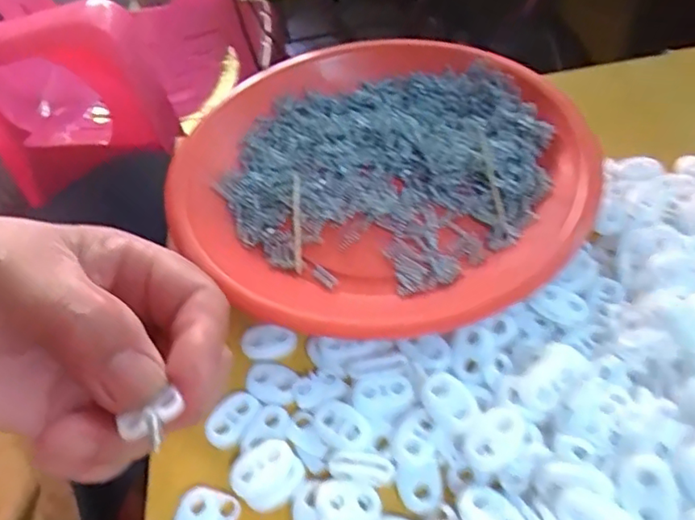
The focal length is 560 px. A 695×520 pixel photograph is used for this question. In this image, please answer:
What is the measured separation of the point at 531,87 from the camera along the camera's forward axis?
0.286 m

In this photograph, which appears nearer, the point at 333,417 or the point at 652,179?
the point at 333,417

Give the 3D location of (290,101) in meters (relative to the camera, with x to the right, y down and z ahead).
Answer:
(-0.032, -0.090, 0.318)

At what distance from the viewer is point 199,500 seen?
19.2 centimetres

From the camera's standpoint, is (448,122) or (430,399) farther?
(448,122)

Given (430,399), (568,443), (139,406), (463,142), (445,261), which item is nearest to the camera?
(139,406)

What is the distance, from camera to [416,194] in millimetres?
274

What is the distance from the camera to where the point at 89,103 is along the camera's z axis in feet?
2.556

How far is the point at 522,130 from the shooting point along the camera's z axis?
275mm

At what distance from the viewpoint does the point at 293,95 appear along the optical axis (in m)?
0.321

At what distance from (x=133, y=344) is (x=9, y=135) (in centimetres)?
78.8

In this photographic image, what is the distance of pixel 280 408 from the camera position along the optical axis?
0.209m

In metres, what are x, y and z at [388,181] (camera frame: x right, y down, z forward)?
(0.020, -0.039, 0.281)

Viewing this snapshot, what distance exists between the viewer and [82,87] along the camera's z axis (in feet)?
2.528

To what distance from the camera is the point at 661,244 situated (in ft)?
0.731

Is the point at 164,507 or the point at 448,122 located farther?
the point at 448,122

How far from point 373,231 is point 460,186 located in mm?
48

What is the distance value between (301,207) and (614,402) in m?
0.161

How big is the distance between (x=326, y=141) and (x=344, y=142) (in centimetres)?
1.0

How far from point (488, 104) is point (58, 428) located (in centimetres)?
24.2

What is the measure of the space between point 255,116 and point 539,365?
202 mm

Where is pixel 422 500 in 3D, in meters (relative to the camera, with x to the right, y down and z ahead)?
(0.024, 0.078, 0.183)

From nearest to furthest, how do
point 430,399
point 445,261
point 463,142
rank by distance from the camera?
point 430,399, point 445,261, point 463,142
